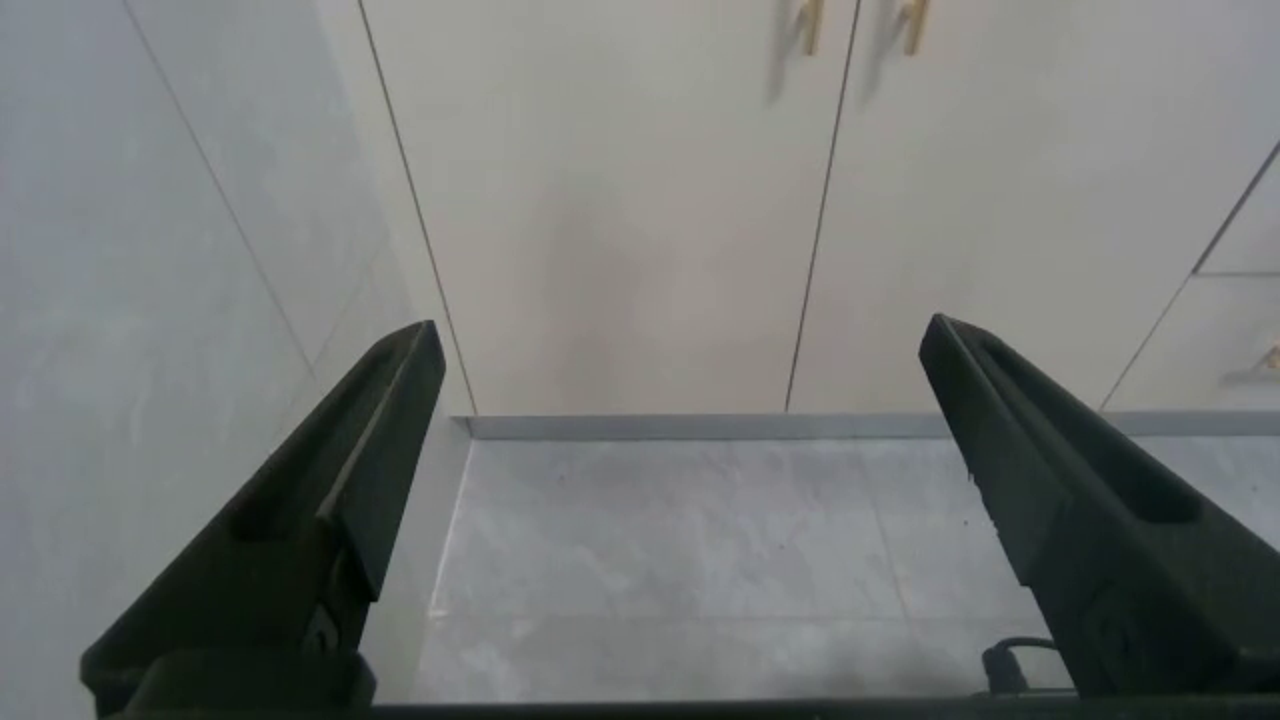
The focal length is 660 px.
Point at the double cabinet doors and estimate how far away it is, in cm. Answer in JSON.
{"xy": [803, 201], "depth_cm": 60.1}
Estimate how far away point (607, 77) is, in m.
0.53
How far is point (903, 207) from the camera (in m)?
0.61
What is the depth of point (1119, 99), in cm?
54.5
